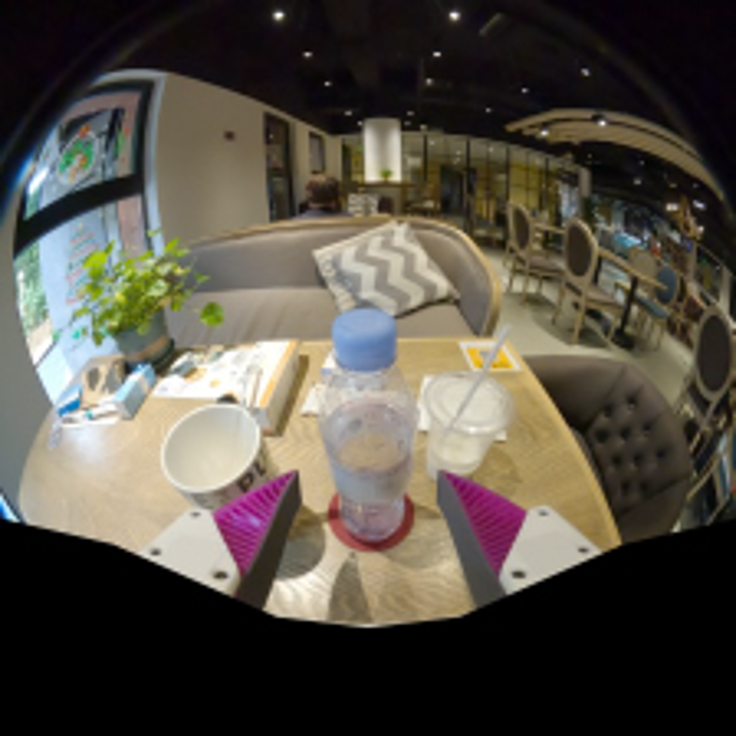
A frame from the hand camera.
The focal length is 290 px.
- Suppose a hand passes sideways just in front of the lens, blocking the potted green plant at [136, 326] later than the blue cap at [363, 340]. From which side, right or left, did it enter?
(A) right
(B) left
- A
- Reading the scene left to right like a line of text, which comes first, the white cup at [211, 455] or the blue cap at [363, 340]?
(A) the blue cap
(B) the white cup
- B
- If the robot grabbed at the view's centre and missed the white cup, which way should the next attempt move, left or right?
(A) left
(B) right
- A
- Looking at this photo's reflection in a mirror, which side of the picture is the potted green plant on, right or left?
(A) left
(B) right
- B
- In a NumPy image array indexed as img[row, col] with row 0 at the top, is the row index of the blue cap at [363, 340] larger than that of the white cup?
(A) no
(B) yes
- A
